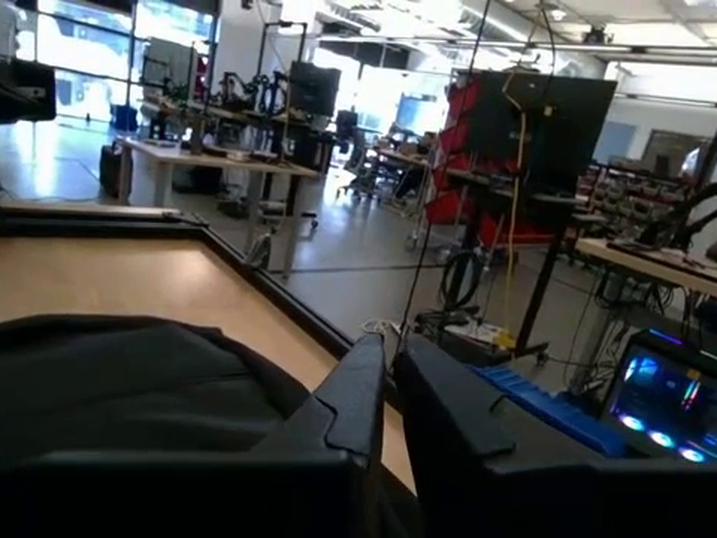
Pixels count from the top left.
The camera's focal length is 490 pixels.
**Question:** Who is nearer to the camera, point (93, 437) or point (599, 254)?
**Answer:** Point (93, 437)

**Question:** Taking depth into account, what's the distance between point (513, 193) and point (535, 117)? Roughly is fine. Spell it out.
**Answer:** Thirty-six centimetres

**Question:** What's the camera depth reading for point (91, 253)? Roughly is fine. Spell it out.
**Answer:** Sixty-two centimetres

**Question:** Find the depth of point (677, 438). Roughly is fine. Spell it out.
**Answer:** Two hundred fourteen centimetres

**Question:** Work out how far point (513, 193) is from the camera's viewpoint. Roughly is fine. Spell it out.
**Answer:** Two hundred thirty-six centimetres

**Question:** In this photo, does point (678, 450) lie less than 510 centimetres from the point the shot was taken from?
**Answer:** Yes

